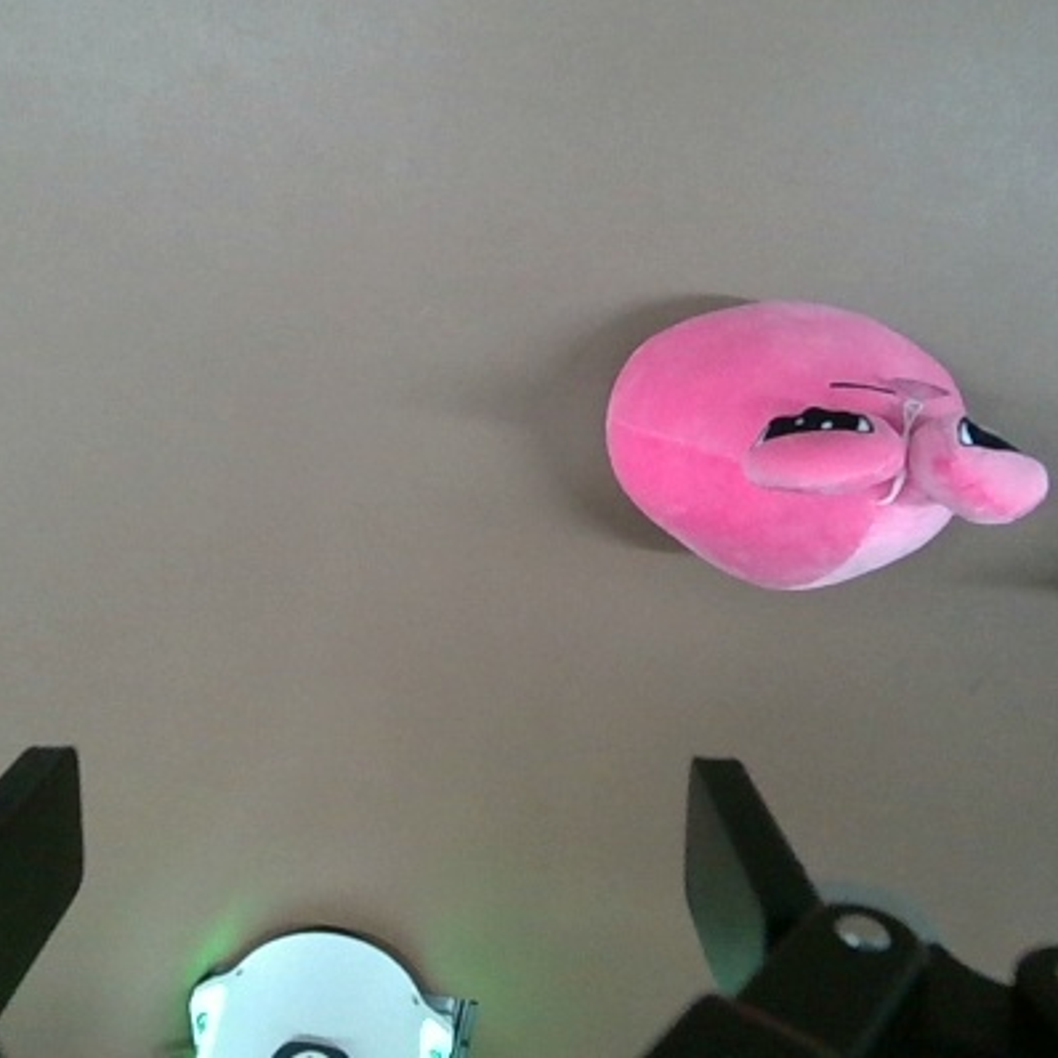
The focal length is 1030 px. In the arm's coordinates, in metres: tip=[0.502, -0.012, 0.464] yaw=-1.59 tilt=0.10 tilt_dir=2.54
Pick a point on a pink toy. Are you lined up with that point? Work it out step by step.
Pink toy: pixel (788, 434)
Spot straight below the gripper: (474, 408)
Gap right in the picture: about 0.137 m
Gap up in the picture: about 0.012 m, after correcting for the viewing angle (in raw pixels, the point is below the landing spot)
Picture right, in the arm's axes = (cos(yaw), sin(yaw)) = (cos(-1.59), sin(-1.59)) = (-0.019, -1.000)
Picture up, in the arm's axes = (-sin(yaw), cos(yaw)) = (1.000, -0.019)
Move = gap right * picture right + gap up * picture up = 0.137 * (-0.019, -1.000) + 0.012 * (1.000, -0.019) = (0.009, -0.137) m
Target = tip + move = (0.502, -0.012) + (0.009, -0.137) = (0.511, -0.149) m
Distance to move = sqrt(0.009^2 + (-0.137)^2) = 0.137 m
Lined up (within 0.02 m)? 0.137 >= 0.02, so no
